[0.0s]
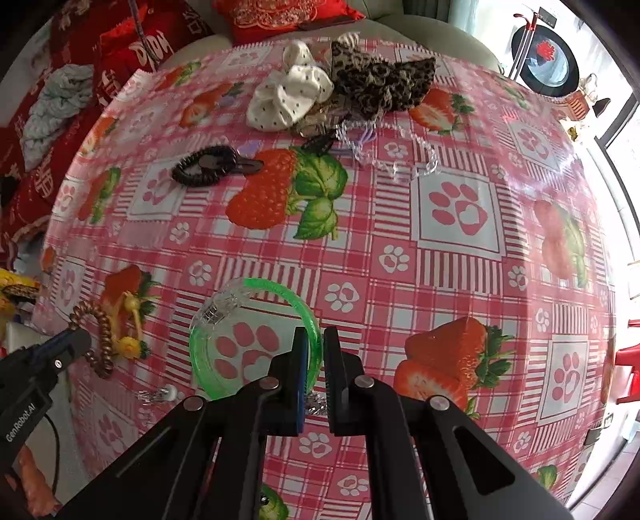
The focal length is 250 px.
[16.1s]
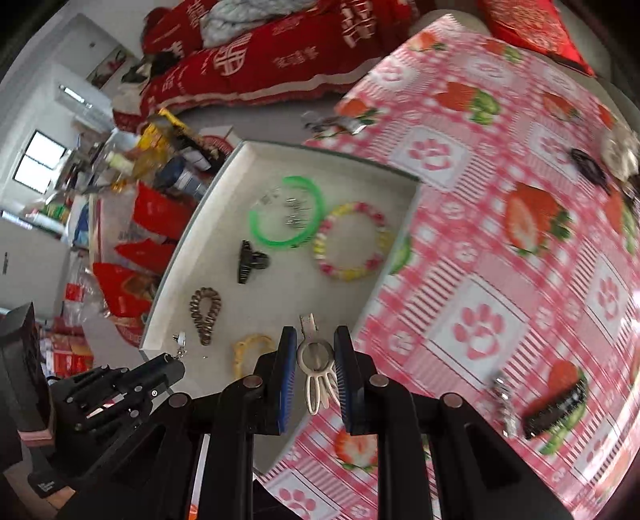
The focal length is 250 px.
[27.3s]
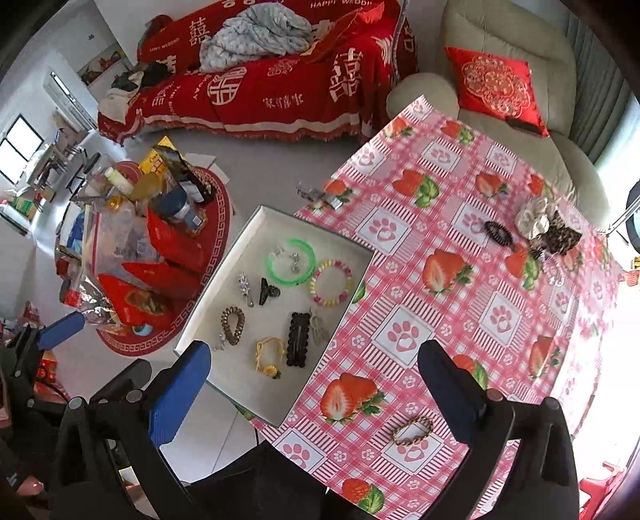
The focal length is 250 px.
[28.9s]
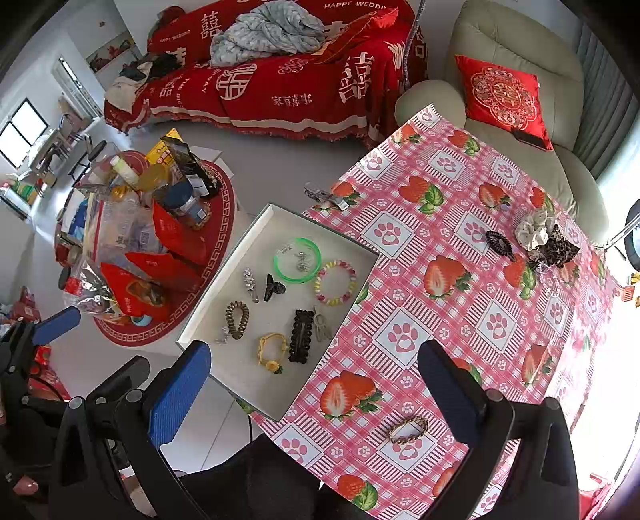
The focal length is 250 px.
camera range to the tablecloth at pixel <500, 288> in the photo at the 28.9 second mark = 34.4 cm
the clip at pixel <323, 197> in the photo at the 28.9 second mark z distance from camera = 46.1 cm
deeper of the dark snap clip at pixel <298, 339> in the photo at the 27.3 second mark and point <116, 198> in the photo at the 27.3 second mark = point <116, 198> in the photo at the 27.3 second mark
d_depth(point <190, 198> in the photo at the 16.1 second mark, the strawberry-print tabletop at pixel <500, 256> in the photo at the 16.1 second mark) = 39.4 cm
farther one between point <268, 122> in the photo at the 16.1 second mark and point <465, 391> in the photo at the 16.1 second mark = point <268, 122> in the photo at the 16.1 second mark
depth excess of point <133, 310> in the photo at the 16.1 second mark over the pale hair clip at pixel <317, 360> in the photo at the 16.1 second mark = 29.9 cm
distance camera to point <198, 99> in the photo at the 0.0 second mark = 22.7 cm
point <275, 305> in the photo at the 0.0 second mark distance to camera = 14.8 cm
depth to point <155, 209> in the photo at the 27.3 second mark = 60.7 cm
